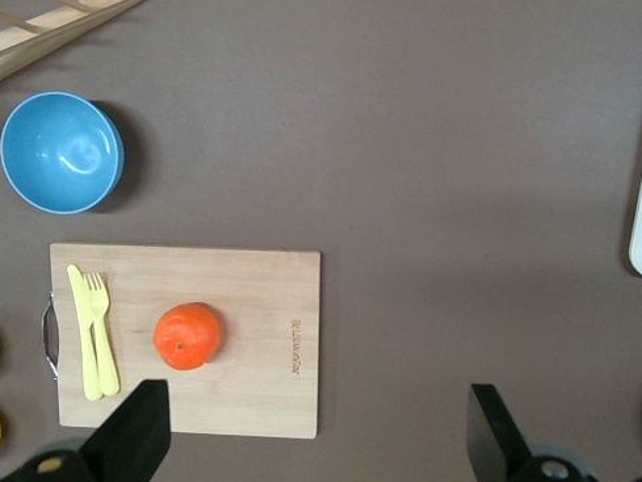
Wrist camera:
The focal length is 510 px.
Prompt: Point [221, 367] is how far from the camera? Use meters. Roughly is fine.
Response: about 0.64m

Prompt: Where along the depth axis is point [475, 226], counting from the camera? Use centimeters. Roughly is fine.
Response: about 60cm

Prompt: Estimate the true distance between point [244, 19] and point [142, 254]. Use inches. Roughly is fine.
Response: about 12in

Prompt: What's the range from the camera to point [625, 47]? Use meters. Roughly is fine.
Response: about 0.55m

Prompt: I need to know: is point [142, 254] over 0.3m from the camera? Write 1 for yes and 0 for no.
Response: 1

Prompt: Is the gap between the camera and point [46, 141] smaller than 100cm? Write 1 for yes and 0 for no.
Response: 1

